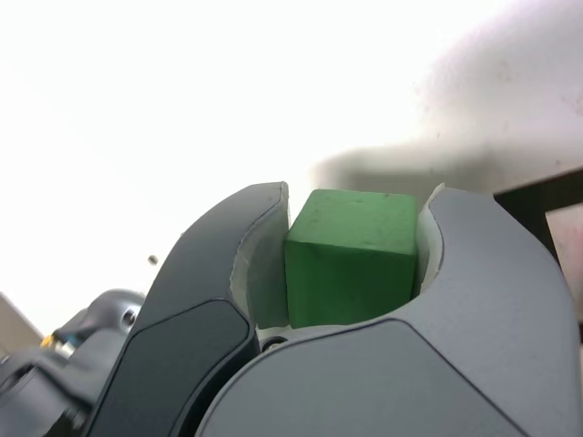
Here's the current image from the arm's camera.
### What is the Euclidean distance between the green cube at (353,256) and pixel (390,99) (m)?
It comes to 0.096 meters.

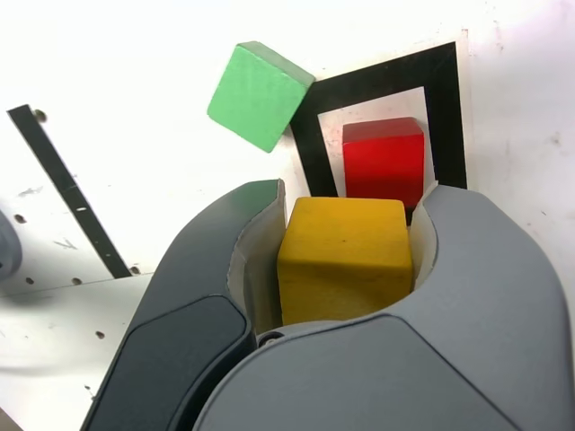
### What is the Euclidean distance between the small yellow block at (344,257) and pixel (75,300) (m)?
It comes to 0.317 meters.

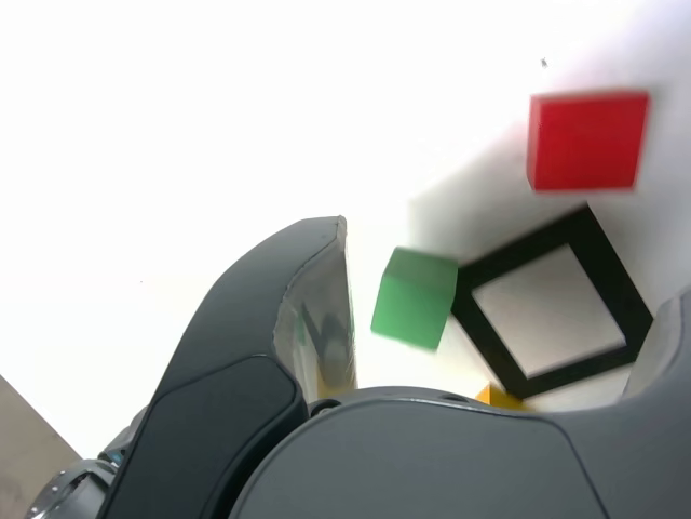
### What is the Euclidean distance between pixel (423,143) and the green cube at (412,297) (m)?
It comes to 0.086 meters.

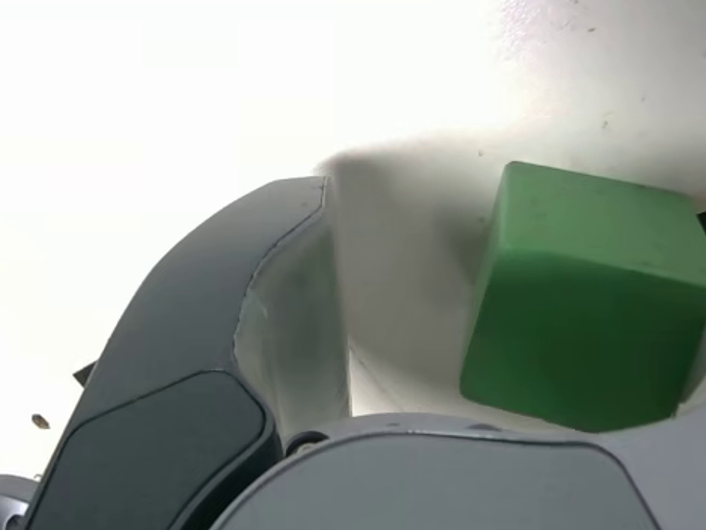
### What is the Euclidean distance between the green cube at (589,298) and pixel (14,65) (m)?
It comes to 0.159 meters.

